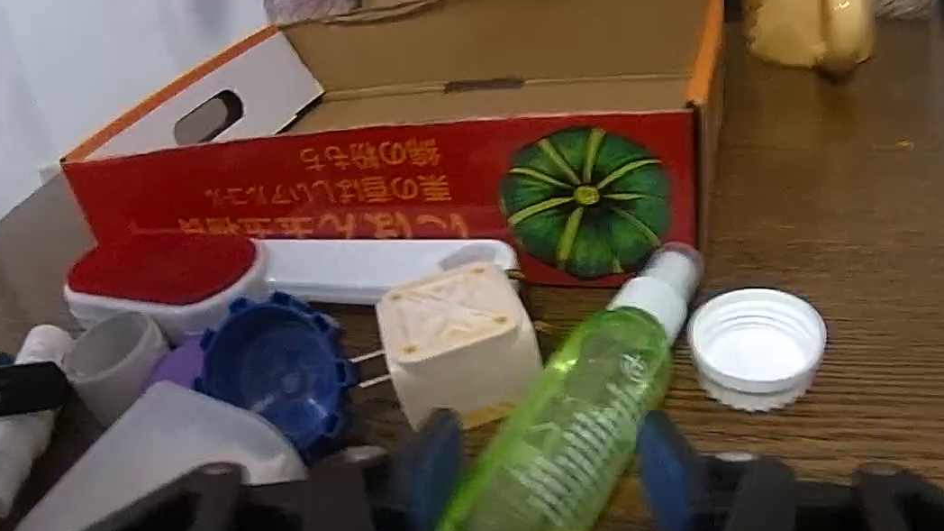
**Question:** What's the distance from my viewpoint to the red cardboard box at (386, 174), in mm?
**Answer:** ~241 mm.

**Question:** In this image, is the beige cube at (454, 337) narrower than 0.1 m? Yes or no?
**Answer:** Yes.

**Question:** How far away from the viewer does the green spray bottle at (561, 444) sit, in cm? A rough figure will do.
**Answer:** ~16 cm.

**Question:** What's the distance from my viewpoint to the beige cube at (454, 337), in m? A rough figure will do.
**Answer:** ~0.19 m.

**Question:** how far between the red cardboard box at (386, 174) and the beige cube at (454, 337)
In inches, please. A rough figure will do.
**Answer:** ~3 in.

